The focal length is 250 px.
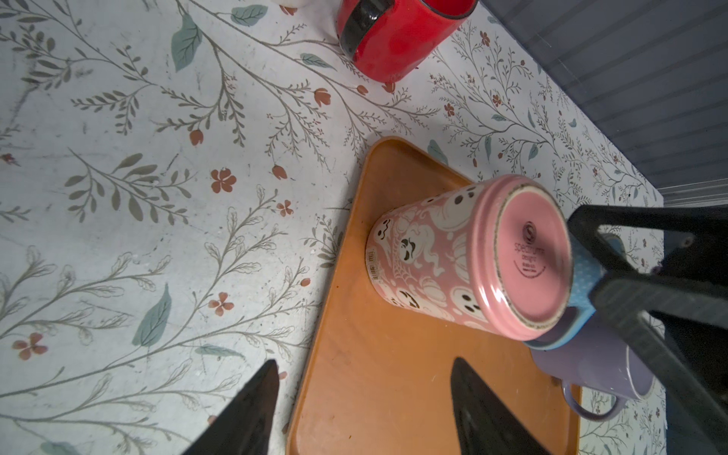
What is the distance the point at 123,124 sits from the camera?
0.515 ft

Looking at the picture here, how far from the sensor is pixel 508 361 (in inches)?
11.48

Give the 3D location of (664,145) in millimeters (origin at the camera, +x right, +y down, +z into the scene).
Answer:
(587, -150, 497)

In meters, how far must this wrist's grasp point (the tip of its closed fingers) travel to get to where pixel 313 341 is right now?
0.10

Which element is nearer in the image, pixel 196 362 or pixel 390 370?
pixel 196 362

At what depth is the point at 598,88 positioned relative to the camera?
1.425 feet

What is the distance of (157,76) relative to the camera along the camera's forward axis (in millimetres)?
167

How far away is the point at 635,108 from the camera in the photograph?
447mm

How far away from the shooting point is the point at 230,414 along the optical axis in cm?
6.8

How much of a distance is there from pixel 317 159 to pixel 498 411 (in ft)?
0.62

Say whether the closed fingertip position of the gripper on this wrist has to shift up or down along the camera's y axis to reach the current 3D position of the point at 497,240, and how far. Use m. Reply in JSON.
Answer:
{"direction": "up", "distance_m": 0.045}

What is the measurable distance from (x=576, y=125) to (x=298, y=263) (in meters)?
0.50

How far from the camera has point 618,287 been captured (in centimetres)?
9.6

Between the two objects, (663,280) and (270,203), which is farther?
(270,203)

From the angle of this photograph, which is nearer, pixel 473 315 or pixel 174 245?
pixel 473 315

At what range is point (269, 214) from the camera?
0.627ft

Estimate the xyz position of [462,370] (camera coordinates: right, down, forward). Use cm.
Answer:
(3.3, 4.5, 8.6)

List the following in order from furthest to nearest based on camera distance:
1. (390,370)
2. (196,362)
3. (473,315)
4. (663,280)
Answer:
(390,370)
(196,362)
(473,315)
(663,280)

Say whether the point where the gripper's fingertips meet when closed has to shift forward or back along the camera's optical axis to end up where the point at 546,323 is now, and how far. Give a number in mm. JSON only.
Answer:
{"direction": "forward", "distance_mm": 43}

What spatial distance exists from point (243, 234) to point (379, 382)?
15.8 centimetres

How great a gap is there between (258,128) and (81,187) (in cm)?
10.6

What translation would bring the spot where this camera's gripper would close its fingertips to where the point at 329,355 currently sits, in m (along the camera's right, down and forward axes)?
(-0.027, 0.042, 0.105)

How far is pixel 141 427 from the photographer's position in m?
0.15

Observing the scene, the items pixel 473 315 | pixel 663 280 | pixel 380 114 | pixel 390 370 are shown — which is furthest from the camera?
pixel 380 114

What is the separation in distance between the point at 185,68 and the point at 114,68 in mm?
37

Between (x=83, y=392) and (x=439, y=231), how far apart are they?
21.3 cm

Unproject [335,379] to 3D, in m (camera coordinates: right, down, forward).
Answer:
(-0.023, 0.111, 0.200)
